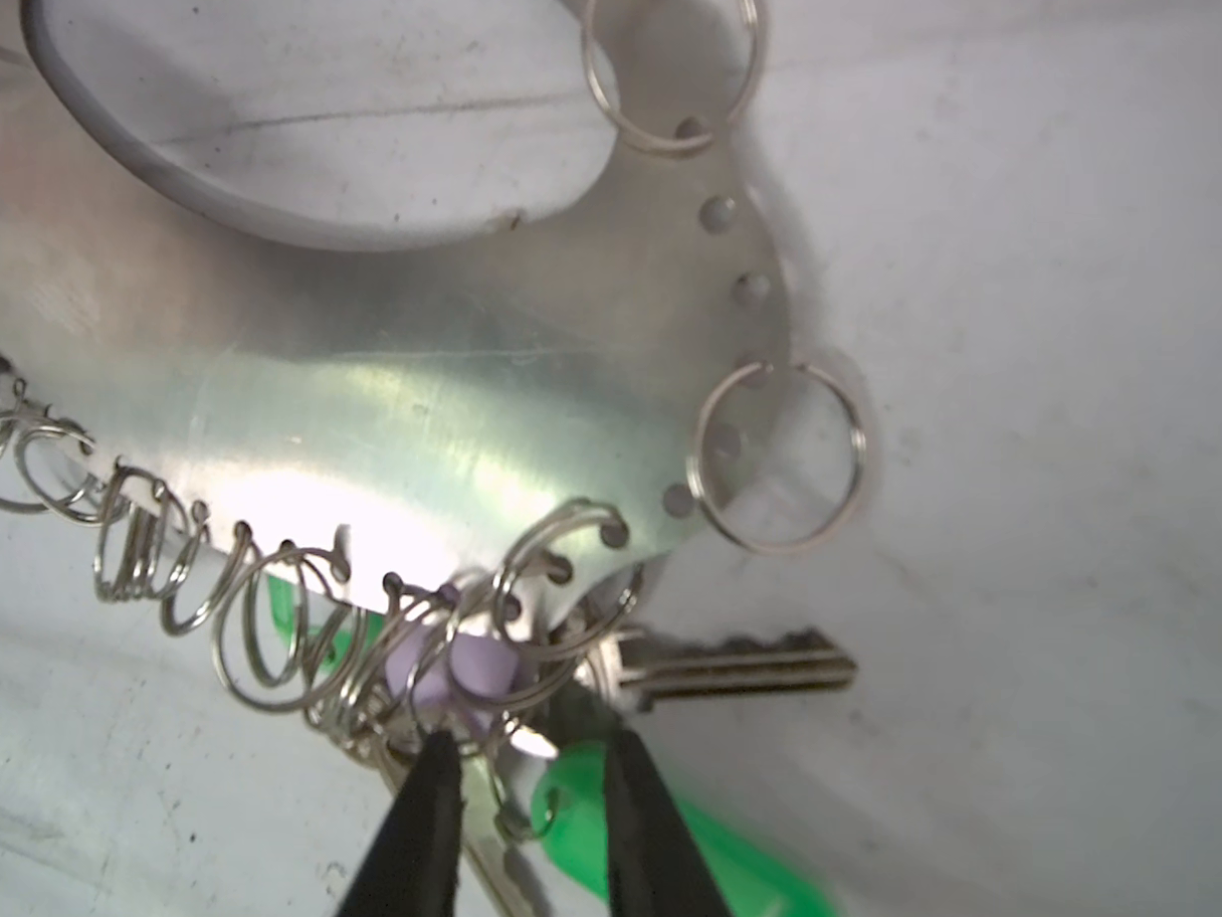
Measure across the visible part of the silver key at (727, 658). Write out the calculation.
Physical size ~ 3.5 cm
Edges: (590, 675), (836, 646)
Size in pixels = sqrt((836 - 590)**2 + (675 - 646)**2) = 248 px
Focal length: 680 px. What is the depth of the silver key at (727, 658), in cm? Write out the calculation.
Depth = focal length * physical size / size in pixels = 680 * 3.5 / 248 = 9.6 cm
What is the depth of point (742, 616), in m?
0.096
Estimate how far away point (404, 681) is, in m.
0.113
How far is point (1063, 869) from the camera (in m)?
0.086
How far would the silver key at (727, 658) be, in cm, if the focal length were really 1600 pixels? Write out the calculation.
Depth = focal length * physical size / size in pixels = 1600 * 3.5 / 248 = 22.6 cm
